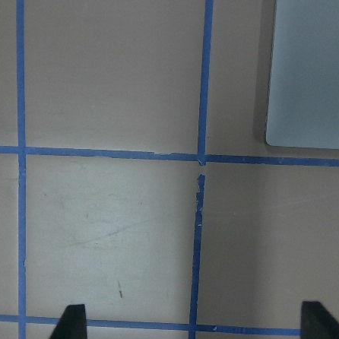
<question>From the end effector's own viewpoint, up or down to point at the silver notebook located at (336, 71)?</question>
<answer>up</answer>
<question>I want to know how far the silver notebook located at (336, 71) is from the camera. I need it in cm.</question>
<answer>44.4 cm</answer>
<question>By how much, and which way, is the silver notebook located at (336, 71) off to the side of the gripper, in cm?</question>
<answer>right by 20.4 cm</answer>
